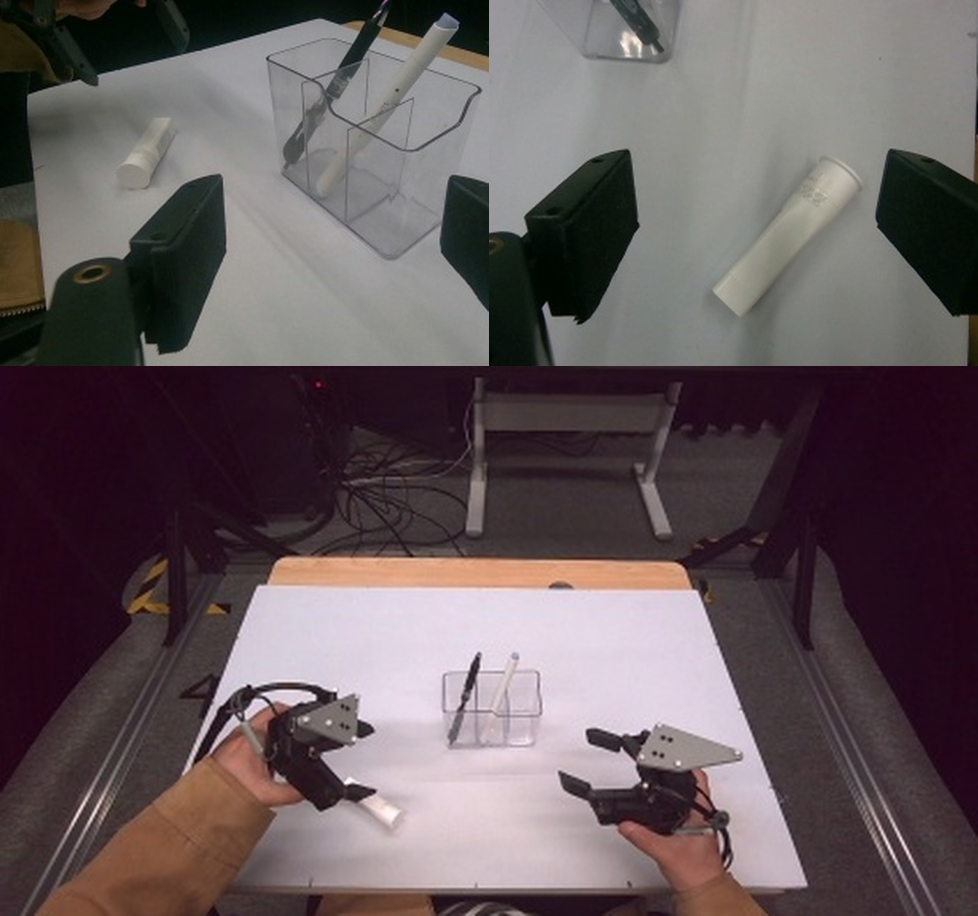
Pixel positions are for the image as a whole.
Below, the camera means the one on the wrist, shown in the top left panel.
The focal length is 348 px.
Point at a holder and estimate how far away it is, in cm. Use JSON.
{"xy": [437, 144], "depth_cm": 17.8}
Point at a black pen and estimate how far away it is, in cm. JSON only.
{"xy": [341, 80], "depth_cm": 23.6}
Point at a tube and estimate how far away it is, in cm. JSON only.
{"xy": [149, 153], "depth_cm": 30.3}
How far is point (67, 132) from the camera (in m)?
0.376
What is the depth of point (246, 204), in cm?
27.4
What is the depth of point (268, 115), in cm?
38.7
